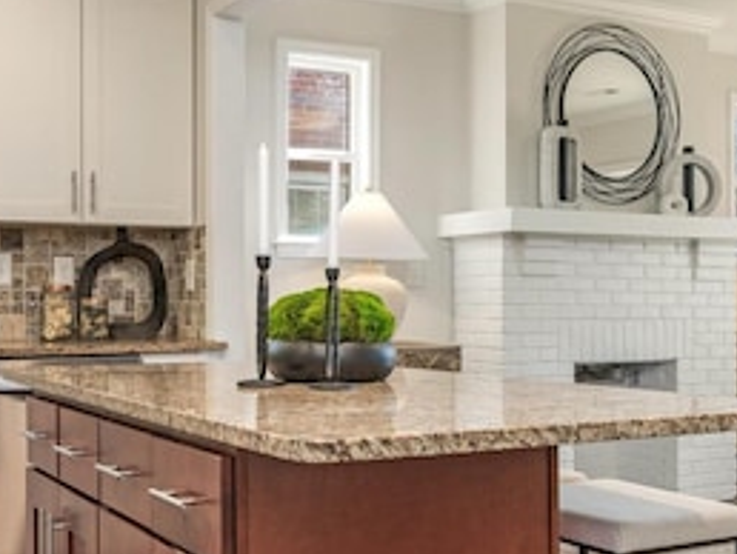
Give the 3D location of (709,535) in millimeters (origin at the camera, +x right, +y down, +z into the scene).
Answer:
(650, 492, 2216)

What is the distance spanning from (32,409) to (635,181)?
3.75 metres

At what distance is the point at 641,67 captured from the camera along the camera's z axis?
19.8ft

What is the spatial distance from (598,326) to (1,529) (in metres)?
2.92

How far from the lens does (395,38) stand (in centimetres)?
568

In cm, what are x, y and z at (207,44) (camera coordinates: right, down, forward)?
(-62, -90, 472)

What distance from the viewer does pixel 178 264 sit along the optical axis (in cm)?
502

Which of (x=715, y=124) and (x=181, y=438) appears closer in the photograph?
(x=181, y=438)

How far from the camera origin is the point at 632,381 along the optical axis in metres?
6.10

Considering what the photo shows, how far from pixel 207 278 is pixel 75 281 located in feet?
1.85

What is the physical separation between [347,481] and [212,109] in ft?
10.1

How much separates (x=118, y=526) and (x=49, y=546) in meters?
0.61

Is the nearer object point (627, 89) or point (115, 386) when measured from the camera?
point (115, 386)

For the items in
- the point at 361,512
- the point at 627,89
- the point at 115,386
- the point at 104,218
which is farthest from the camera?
the point at 627,89

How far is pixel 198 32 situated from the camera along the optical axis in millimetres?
4799

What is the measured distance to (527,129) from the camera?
5.70 m

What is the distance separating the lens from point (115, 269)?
195 inches

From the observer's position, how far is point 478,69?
5.80m

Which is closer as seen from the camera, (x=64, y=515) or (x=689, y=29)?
(x=64, y=515)

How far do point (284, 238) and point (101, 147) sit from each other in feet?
3.34

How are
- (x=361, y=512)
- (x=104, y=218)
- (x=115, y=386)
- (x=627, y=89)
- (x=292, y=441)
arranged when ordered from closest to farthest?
1. (x=292, y=441)
2. (x=361, y=512)
3. (x=115, y=386)
4. (x=104, y=218)
5. (x=627, y=89)

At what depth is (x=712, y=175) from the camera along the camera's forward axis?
620cm

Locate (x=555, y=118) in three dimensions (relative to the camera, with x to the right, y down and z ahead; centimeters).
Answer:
(91, -77, 573)
